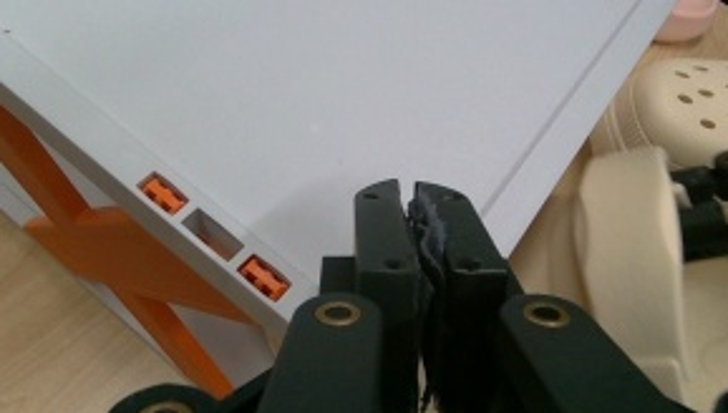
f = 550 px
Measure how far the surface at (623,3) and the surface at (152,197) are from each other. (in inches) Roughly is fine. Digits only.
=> 6
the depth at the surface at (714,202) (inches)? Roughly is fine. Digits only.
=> 8
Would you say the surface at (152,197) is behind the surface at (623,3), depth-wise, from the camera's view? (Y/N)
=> N
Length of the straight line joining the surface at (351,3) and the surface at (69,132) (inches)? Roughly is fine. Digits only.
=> 3
